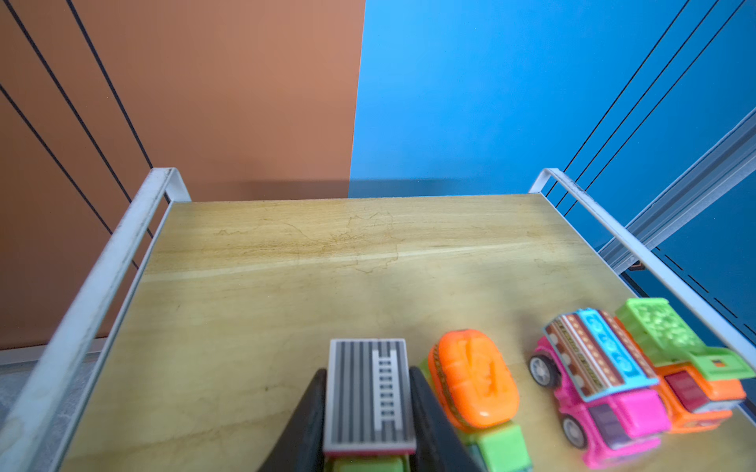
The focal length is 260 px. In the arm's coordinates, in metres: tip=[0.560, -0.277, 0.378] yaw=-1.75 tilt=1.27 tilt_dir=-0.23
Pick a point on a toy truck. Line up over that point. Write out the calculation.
Toy truck: at (589, 362)
Spot straight below the gripper: (366, 384)
Gap right in the image: about 0.087 m
Gap up in the image: about 0.008 m
Image right, in the arm's axes = (cos(yaw), sin(yaw)) = (cos(-1.75), sin(-1.75)) = (-0.178, -0.984)
Image up, in the arm's axes = (-sin(yaw), cos(yaw)) = (0.984, -0.178)
Move = gap right * image right + gap up * image up = 0.087 * (-0.178, -0.984) + 0.008 * (0.984, -0.178) = (-0.008, -0.087) m
Goal = tip + move = (0.560, -0.277) + (-0.008, -0.087) = (0.552, -0.364) m
Distance to move = sqrt((-0.008)^2 + (-0.087)^2) = 0.087 m
Already lined up (within 0.02 m)? 0.087 >= 0.02, so no
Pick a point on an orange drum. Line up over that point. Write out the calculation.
Orange drum: at (478, 397)
Spot straight below the gripper: (366, 384)
Gap right in the image: about 0.036 m
Gap up in the image: about -0.006 m
Image right, in the arm's axes = (cos(yaw), sin(yaw)) = (cos(-1.75), sin(-1.75)) = (-0.178, -0.984)
Image up, in the arm's axes = (-sin(yaw), cos(yaw)) = (0.984, -0.178)
Move = gap right * image right + gap up * image up = 0.036 * (-0.178, -0.984) + (-0.006) * (0.984, -0.178) = (-0.012, -0.034) m
Goal = tip + move = (0.560, -0.277) + (-0.012, -0.034) = (0.548, -0.311) m
Distance to move = sqrt((-0.012)^2 + (-0.034)^2) = 0.036 m
Already lined up (within 0.02 m)? 0.036 >= 0.02, so no
